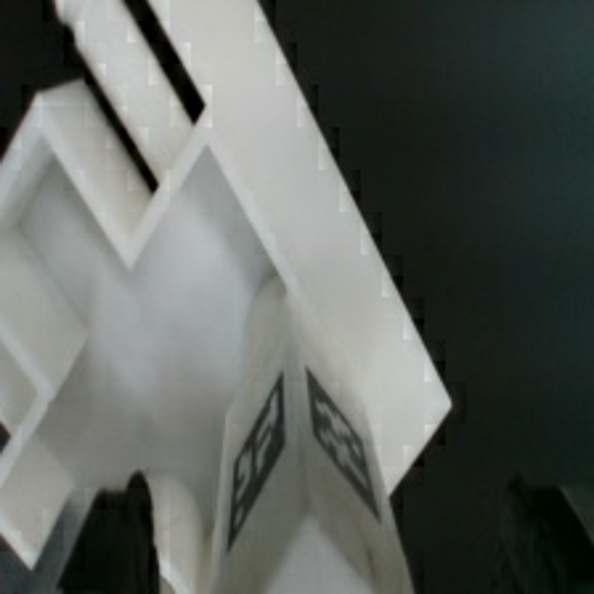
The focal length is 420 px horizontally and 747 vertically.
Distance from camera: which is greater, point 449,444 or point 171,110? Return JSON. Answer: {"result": "point 449,444"}
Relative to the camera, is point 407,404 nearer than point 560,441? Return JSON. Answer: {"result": true}
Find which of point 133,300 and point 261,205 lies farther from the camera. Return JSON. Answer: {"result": "point 133,300"}
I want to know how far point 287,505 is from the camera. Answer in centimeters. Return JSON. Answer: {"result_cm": 7.5}
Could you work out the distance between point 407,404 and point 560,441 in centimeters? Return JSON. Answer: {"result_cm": 9.0}
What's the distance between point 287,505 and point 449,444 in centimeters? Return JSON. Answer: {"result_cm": 12.0}
